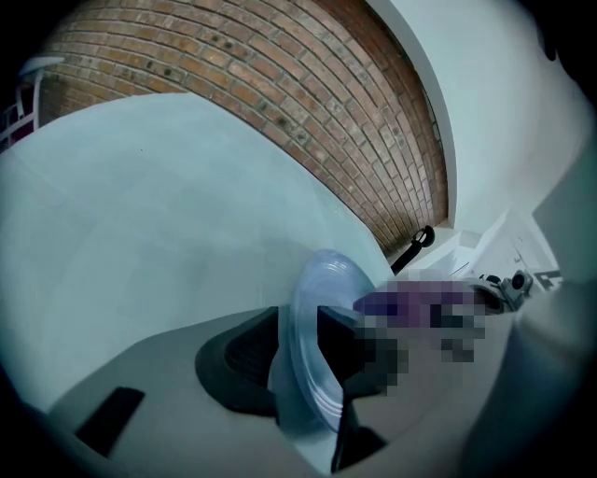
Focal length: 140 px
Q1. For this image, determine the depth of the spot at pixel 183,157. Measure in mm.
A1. 147 mm

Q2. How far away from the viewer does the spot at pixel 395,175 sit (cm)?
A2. 67 cm

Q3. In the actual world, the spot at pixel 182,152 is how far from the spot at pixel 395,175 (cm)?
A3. 91 cm

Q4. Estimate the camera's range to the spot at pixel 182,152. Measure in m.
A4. 0.15 m

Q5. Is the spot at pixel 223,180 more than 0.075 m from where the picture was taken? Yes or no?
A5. yes

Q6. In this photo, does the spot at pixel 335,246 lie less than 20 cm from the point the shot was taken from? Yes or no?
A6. no

